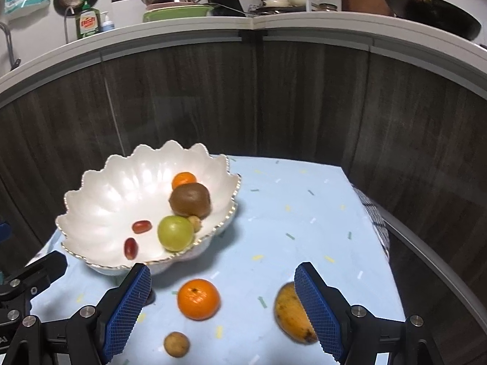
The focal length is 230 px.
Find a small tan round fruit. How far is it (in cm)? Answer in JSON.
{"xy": [177, 345], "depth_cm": 18.8}
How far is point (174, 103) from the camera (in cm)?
56.8
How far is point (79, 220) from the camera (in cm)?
30.7
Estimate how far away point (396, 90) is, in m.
0.272
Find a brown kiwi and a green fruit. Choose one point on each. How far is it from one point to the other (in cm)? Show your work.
Brown kiwi: at (189, 199), depth ≈ 31.6 cm
Green fruit: at (175, 230), depth ≈ 27.4 cm
Difference in the image plane ≈ 4.2 cm
Depth difference = 31.6 − 27.4 = 4.2 cm
Straight-line distance = √(difference in the image plane² + depth difference²) = √(4.2² + 4.2²) = 5.9 cm
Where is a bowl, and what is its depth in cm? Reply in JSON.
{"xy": [132, 187], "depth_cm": 40.4}
